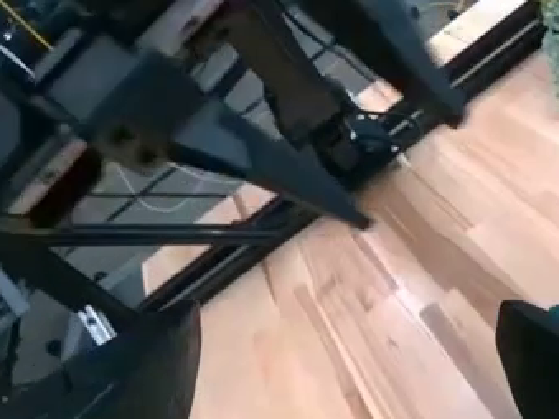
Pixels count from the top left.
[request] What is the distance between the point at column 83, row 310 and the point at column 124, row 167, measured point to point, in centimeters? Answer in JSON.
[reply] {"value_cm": 56.8}
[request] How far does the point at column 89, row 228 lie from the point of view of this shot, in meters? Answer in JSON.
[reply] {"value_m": 0.627}
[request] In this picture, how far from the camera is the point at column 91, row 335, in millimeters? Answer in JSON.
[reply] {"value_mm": 733}
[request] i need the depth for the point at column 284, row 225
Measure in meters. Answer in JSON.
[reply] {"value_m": 0.700}
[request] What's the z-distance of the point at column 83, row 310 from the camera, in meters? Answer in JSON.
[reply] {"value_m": 0.676}
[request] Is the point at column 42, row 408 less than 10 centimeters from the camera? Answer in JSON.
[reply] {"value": true}
